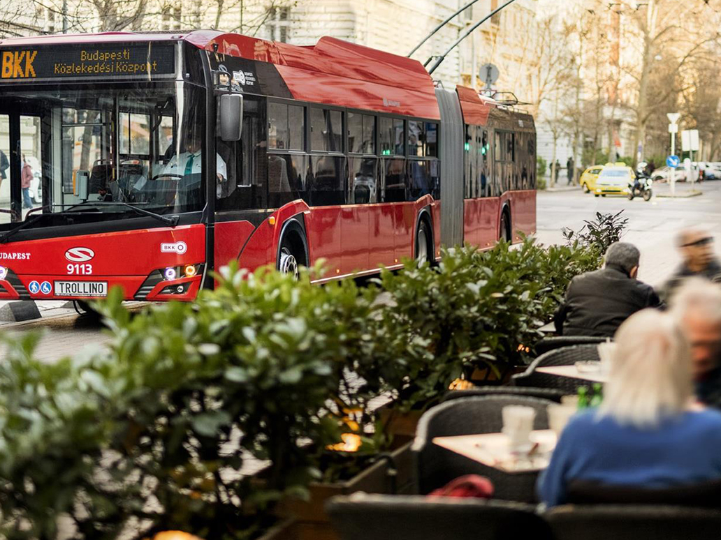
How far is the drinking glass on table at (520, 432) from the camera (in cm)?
494.9
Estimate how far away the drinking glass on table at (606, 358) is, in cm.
660.2
